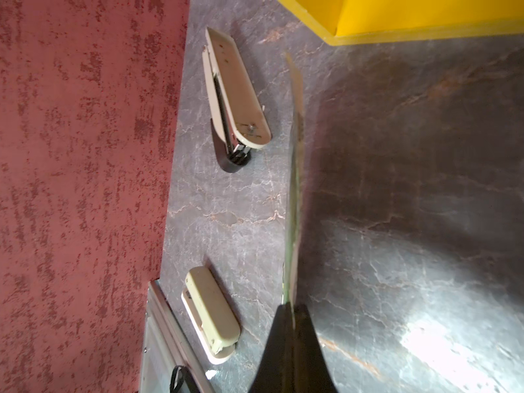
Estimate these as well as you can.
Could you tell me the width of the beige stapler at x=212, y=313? 5.0cm
